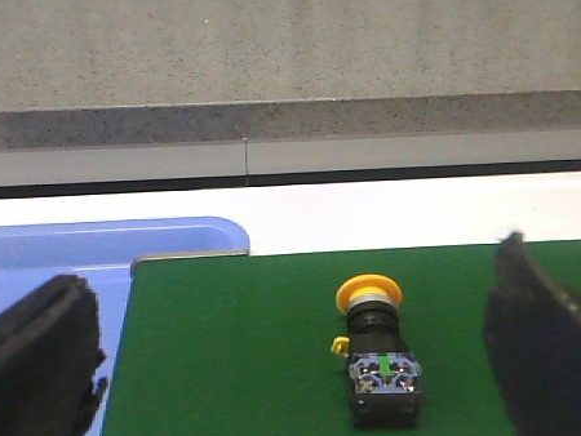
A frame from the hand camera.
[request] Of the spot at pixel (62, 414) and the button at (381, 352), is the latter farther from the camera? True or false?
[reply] true
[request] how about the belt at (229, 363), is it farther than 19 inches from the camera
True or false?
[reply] false
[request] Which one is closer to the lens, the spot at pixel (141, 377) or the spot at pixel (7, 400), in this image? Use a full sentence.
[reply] Comparing the spot at pixel (141, 377) and the spot at pixel (7, 400), the smaller distance from the camera belongs to the spot at pixel (7, 400).
